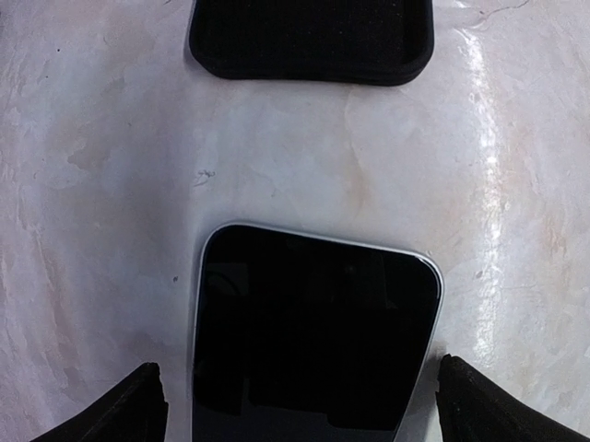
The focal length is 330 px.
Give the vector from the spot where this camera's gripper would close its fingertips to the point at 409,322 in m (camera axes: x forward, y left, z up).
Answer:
(-0.008, -0.031, 0.022)

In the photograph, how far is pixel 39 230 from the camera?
0.366 ft

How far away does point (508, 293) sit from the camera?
92 mm

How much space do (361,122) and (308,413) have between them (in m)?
0.095

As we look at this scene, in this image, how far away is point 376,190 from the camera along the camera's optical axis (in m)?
0.096

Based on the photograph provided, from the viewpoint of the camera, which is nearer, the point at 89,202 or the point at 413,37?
the point at 413,37

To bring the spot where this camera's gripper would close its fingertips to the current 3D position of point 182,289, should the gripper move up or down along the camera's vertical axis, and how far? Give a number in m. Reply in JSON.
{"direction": "up", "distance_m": 0.028}

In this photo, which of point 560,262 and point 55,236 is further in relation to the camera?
point 55,236

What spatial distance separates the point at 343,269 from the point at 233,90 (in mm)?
66

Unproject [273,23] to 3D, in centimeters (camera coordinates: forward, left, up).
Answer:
(9.2, 0.7, 6.4)

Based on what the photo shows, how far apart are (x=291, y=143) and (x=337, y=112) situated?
0.017 m

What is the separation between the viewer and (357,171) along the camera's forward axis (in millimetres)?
96

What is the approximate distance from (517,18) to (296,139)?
100mm

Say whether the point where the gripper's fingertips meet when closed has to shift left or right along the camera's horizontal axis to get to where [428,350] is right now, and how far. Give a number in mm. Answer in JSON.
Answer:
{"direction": "right", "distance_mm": 41}

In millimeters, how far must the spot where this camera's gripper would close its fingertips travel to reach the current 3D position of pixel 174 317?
48

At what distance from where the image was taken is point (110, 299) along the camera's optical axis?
4.26 inches

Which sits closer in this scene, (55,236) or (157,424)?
(157,424)

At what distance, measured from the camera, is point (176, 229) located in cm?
10.3

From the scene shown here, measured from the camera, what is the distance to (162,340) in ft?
0.349

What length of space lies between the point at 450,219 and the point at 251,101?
0.073 meters

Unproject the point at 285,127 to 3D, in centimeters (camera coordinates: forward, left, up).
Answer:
(9.8, 0.3, 2.9)

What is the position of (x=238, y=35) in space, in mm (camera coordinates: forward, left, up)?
(94, 19, 61)

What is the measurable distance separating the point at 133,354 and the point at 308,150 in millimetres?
99

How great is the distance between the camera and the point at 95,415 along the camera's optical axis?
0.059 m

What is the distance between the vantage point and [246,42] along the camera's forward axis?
0.094 m
